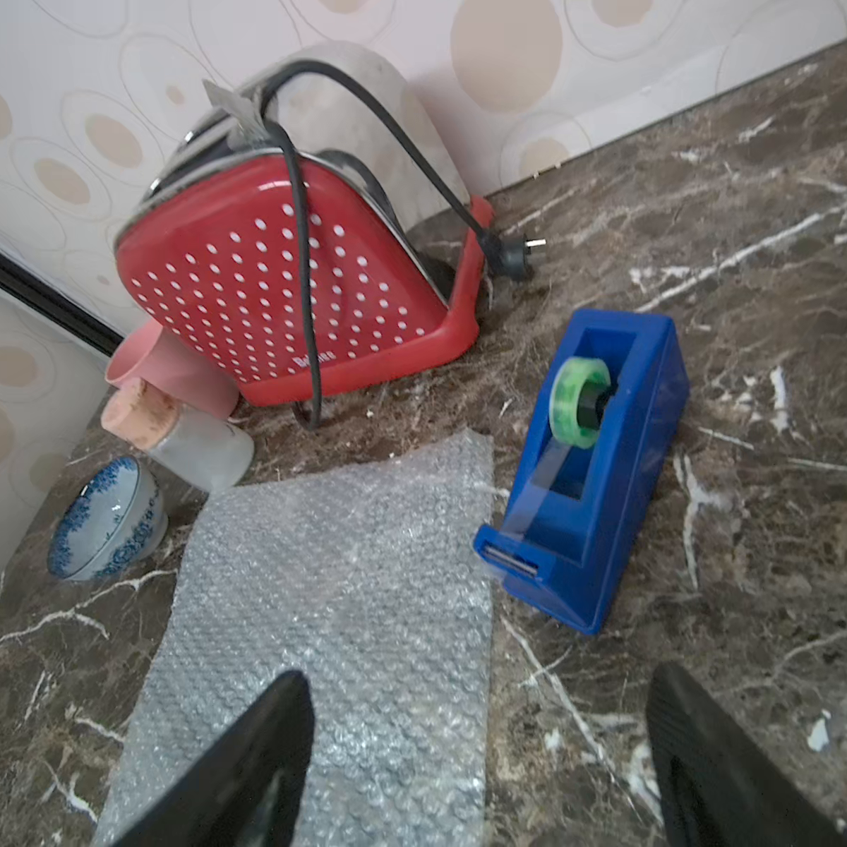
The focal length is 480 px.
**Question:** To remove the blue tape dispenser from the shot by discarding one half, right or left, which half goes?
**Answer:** Right.

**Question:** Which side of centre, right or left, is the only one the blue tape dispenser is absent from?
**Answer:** Left.

